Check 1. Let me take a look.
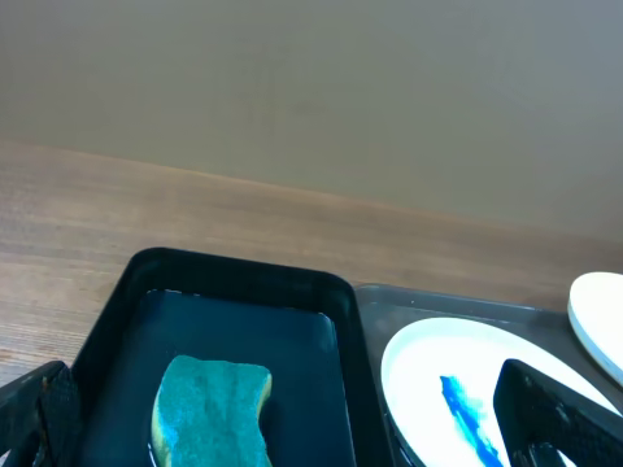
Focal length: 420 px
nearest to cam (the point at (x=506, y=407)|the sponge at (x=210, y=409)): The point at (x=506, y=407)
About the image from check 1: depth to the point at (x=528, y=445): 0.085 metres
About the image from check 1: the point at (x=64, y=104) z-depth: 0.532 metres
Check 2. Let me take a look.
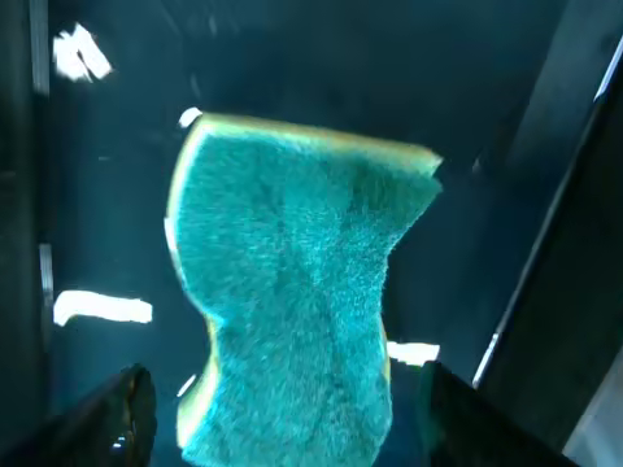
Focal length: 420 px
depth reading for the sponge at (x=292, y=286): 0.116 metres
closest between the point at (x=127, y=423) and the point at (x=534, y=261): The point at (x=127, y=423)
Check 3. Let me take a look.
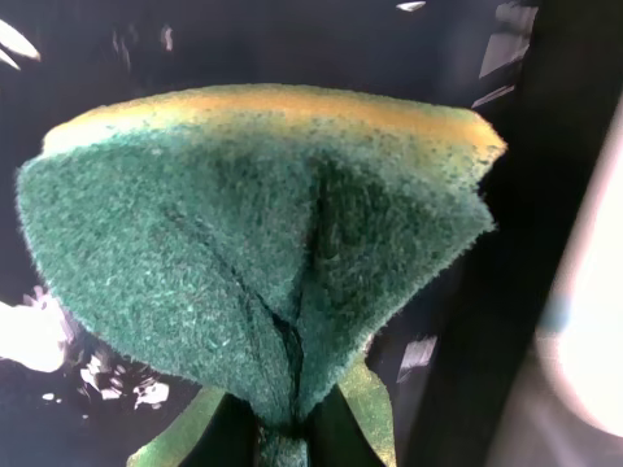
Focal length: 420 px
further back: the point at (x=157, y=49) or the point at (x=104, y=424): The point at (x=104, y=424)
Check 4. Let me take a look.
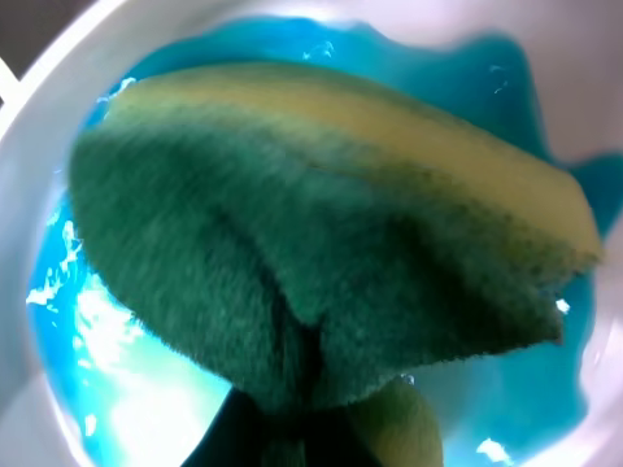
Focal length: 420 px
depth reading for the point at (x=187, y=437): 0.103 metres
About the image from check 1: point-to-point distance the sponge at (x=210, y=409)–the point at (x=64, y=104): 0.481 metres
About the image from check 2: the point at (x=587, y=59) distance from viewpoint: 0.138 metres
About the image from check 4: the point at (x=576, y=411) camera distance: 0.116 metres
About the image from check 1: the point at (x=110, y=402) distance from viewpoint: 0.257 metres
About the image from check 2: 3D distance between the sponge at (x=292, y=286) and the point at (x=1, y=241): 0.080 metres
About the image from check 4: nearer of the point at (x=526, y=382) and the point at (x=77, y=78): The point at (x=77, y=78)
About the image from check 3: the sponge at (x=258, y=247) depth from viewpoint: 0.087 metres
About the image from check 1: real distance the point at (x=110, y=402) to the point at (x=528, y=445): 0.250 metres
